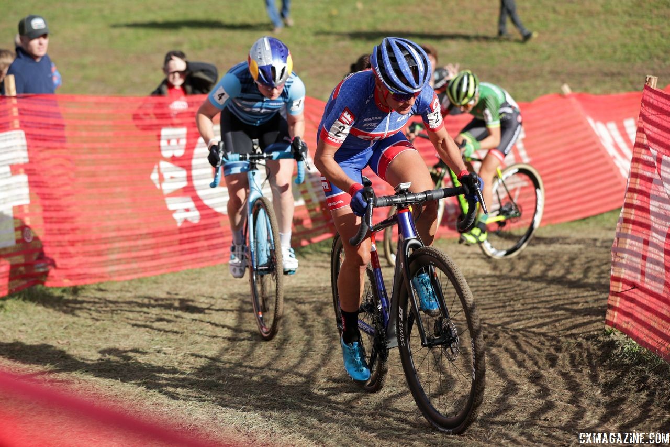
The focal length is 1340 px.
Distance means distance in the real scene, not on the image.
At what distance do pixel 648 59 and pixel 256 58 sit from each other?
82.7 ft

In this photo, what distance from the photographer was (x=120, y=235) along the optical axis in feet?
49.6

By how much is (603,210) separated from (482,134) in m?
4.41

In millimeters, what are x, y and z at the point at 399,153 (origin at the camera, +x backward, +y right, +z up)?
(-8914, 428, 465)

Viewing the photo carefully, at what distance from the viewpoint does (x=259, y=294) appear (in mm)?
11750

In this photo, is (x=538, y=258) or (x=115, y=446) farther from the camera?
(x=538, y=258)

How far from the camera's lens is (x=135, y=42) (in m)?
44.7

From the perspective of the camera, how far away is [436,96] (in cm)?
868

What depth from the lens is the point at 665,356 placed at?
28.2 feet

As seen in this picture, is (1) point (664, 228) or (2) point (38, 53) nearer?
(1) point (664, 228)

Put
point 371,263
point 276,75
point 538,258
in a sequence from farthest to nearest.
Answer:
point 538,258
point 276,75
point 371,263

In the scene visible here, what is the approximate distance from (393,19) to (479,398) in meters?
38.2

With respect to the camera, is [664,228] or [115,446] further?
[664,228]

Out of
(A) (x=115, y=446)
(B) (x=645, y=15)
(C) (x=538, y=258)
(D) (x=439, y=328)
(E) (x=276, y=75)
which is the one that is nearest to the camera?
(A) (x=115, y=446)

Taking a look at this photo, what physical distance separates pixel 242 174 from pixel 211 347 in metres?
1.62

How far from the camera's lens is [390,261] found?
1550cm

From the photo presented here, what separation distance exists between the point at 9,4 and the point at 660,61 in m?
29.0

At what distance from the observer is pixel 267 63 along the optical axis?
1035 cm

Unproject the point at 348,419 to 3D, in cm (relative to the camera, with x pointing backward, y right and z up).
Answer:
(-820, 9, -120)

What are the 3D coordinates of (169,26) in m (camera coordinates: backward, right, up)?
(-47.25, -5.86, 6.95)

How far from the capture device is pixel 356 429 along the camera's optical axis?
7.89 m

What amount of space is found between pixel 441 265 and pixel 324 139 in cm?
143

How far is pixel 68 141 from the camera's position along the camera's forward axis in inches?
579
